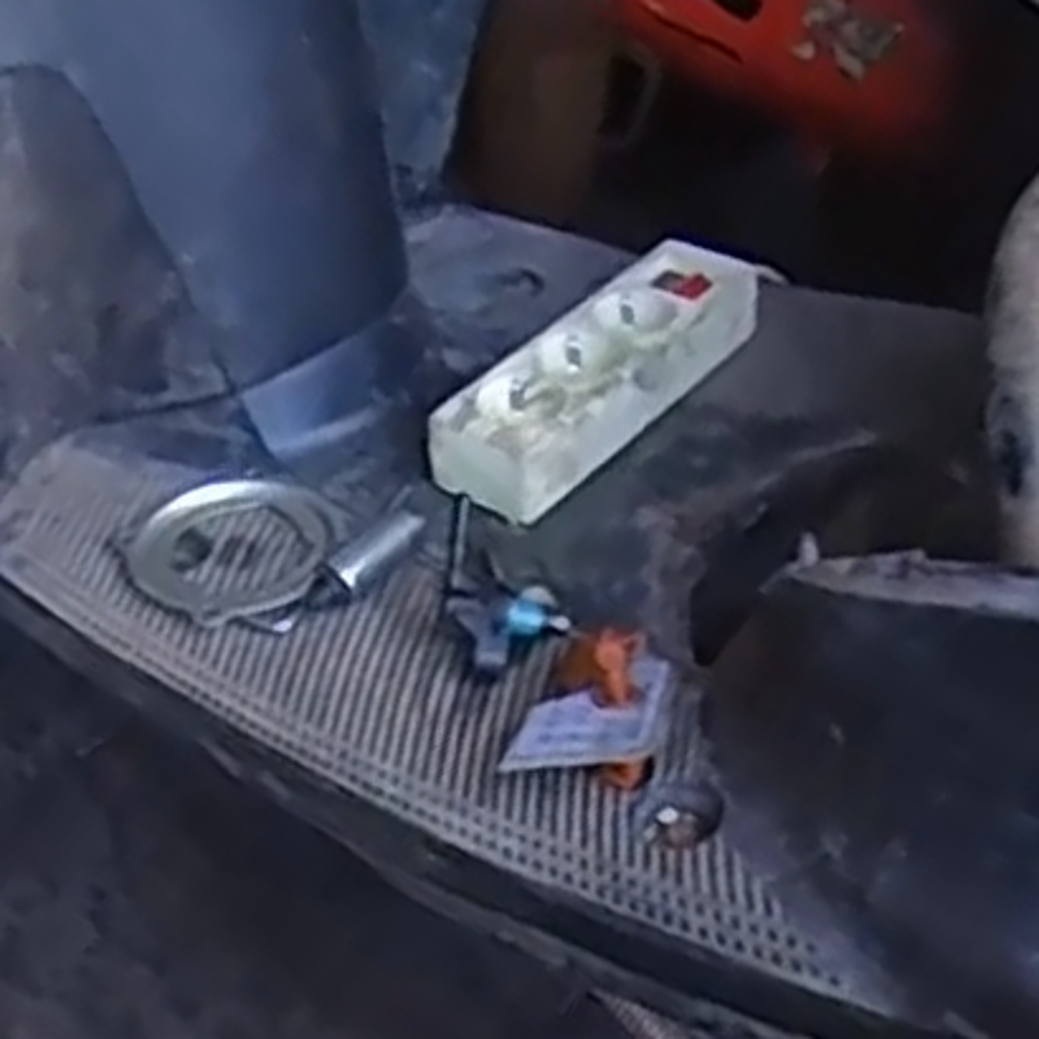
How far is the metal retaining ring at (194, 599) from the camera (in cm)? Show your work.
Edge pixels: (127, 576), (344, 521)
Physical span ≈ 9.4 cm
Apparent span = √((344 - 127)² + (576 - 521)²) = 224 px
Focal length ≈ 1680 px
Distance from the camera = focal length × physical span / apparent span = 1680 × 9.4 / 224 = 70.5 cm
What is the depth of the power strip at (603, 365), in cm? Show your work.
Edge pixels: (450, 494), (734, 259)
Physical span ≈ 16.8 cm
Apparent span = √((734 - 450)² + (494 - 259)²) = 369 px
Distance from the camera = focal length × physical span / apparent span = 1680 × 16.8 / 369 = 76.5 cm
